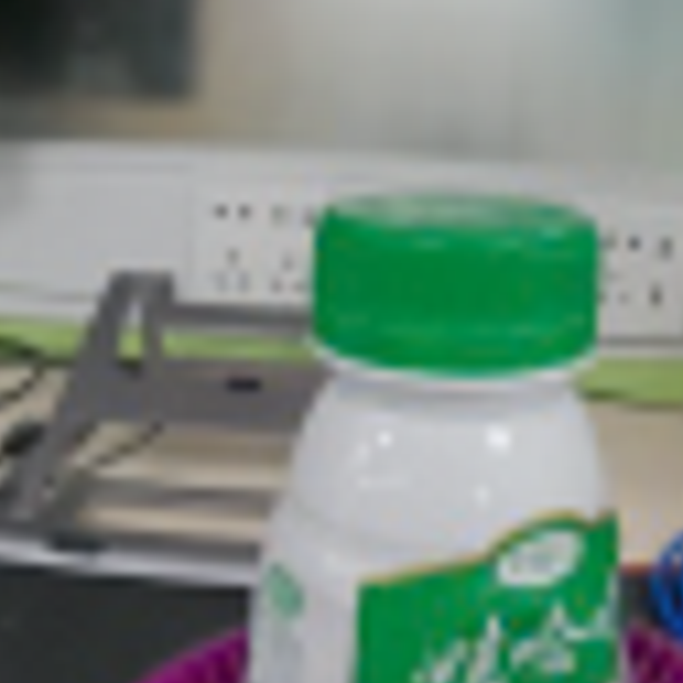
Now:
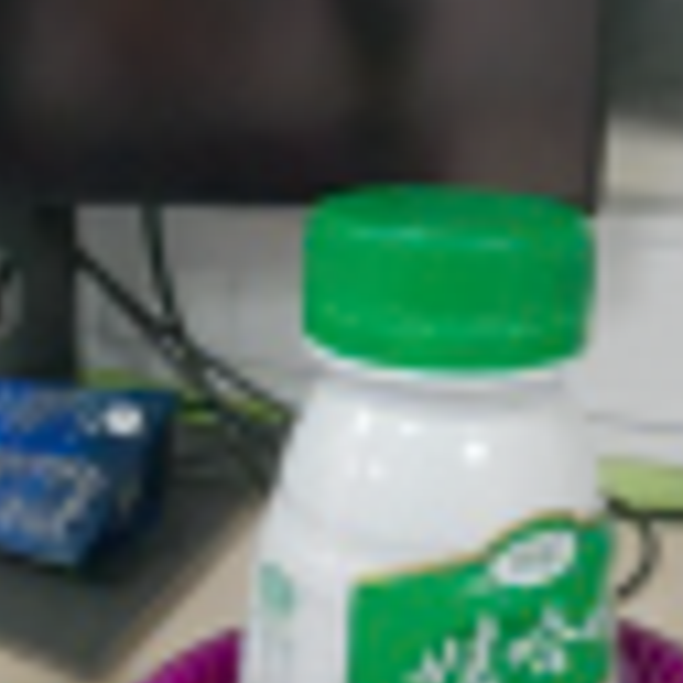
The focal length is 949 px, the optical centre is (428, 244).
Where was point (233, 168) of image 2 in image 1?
out of view
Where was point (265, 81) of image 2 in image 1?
out of view
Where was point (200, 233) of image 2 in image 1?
out of view
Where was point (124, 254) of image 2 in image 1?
out of view
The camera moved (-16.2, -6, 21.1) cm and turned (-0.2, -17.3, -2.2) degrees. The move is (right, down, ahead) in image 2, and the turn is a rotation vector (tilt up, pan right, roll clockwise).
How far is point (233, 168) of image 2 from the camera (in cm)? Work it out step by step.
Match in image 1: out of view, so can't triangulate
Depth by eye ~ 35.0 cm
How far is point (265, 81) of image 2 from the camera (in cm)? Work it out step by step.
Match in image 1: out of view, so can't triangulate
Depth by eye ~ 34.2 cm
